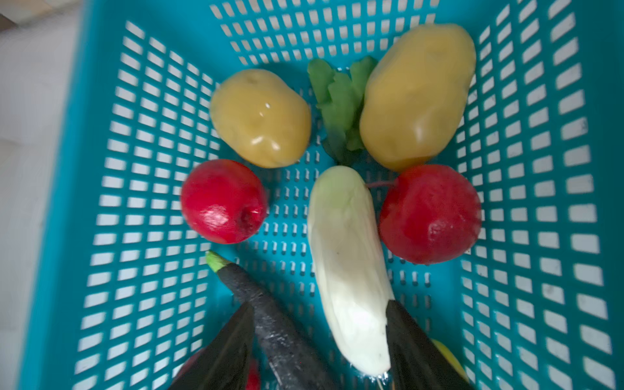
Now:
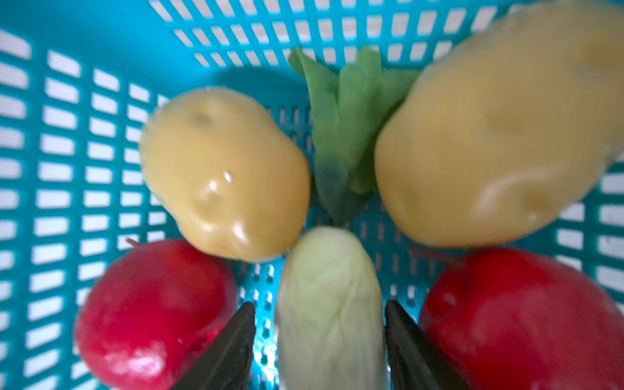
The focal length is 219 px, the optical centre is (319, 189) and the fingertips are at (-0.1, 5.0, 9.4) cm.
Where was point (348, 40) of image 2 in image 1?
[330, 41]
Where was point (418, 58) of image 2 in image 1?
[371, 50]
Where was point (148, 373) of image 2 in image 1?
[219, 223]
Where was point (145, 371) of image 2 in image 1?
[217, 221]
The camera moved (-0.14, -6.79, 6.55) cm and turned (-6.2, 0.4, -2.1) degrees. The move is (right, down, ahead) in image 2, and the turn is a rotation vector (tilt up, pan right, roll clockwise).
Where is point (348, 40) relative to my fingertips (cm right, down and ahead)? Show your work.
In image 1: (330, 41)
Lens distortion: small, but non-square pixels can throw off triangulation
Estimated depth ≈ 10.3 cm
Right of the camera ≈ 1.4 cm
Down from the camera ≈ -6.6 cm
From the fingertips = (right, down, depth) - fingertips = (1.4, -6.6, 10.3) - (-0.1, 5.0, 9.4) = (1.5, -11.6, 0.9) cm
Between the fingers? no
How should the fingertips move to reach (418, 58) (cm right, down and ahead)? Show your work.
In image 1: (371, 50)
Lens distortion: small, but non-square pixels can throw off triangulation
Estimated depth ≈ 10.7 cm
Right of the camera ≈ 4.8 cm
Down from the camera ≈ -6.0 cm
From the fingertips = (right, down, depth) - fingertips = (4.8, -6.0, 10.7) - (-0.1, 5.0, 9.4) = (4.9, -11.0, 1.3) cm
Between the fingers? no
